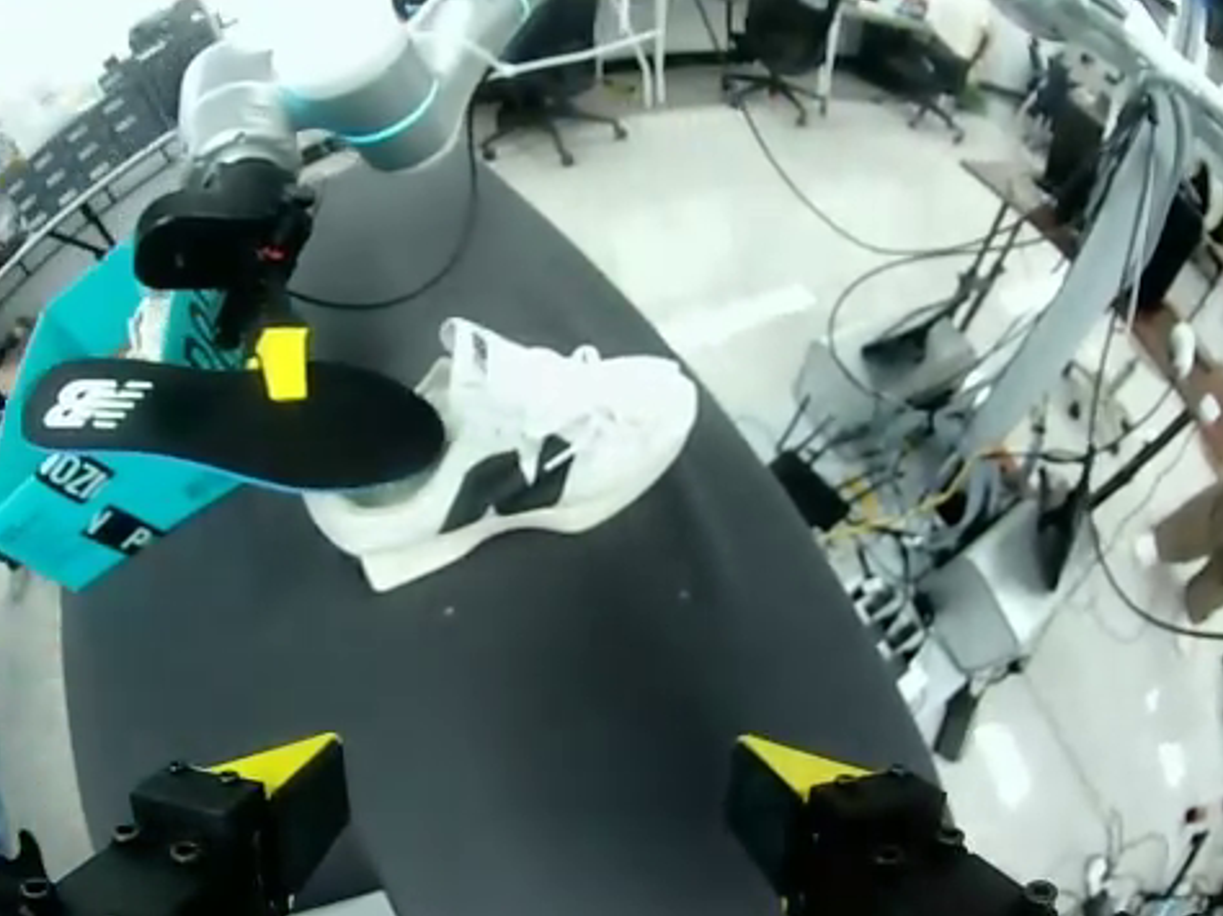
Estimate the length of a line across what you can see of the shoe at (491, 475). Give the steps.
Real span ≈ 21.5 cm
Endpoints: (407, 581), (593, 350)
Apparent span = √((593 − 407)² + (581 − 350)²) = 297 px
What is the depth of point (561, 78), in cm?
169.7
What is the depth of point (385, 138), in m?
0.33
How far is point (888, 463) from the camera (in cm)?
102.1
